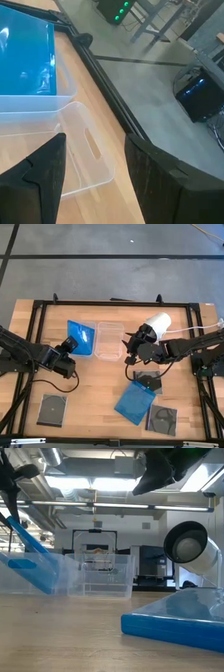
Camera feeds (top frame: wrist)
Camera-wise, the surface at <184, 50> or the empty tub located at <85, 146>, which is closer? Tell me briefly.
Answer: I'd say the empty tub located at <85, 146>.
The surface at <147, 126>: how much farther than the surface at <136, 210>, in feet? Tell me briefly.
Answer: 6.0 ft more distance.
Distance of the surface at <216, 71> from the lens, in feet? Tell me briefly.
Answer: Estimated at 9.3 ft.
Say the depth of the surface at <99, 199>. (in feet) Tell me briefly.
Answer: Estimated at 1.1 ft.
How far does the surface at <27, 28> lie from the point of view of this shot, in feet? Tell me briefly.
Answer: Close to 1.1 ft.
